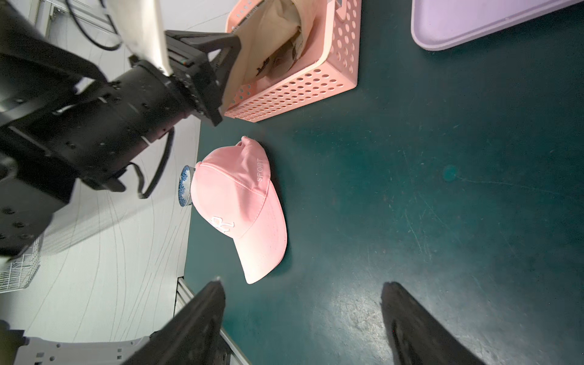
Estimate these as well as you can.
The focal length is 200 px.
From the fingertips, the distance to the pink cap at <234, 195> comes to 27.6 centimeters.
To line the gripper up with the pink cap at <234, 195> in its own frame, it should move 11.1 centimeters left and 9.2 centimeters down.
